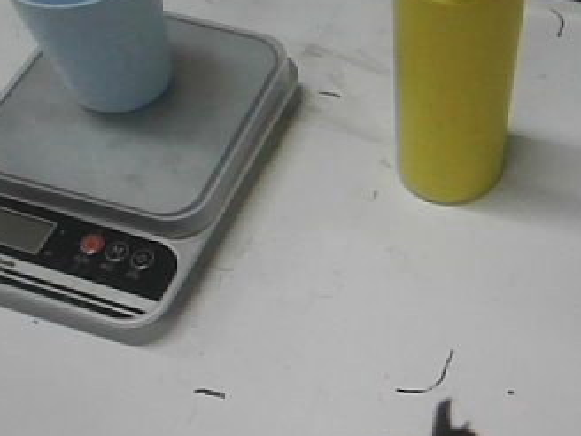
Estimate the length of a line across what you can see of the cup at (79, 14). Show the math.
Actual size ≈ 6.4 cm
Endpoints: (25, 24), (159, 1)
Apparent size = sqrt((159 - 25)^2 + (24 - 1)^2) = 136 px
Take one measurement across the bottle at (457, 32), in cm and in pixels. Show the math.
Actual size ≈ 5.8 cm
Endpoints: (395, 32), (519, 32)
Apparent size = 519 - 395 = 124 px
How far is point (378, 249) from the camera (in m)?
0.478
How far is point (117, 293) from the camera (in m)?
0.435
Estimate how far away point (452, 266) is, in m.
0.472
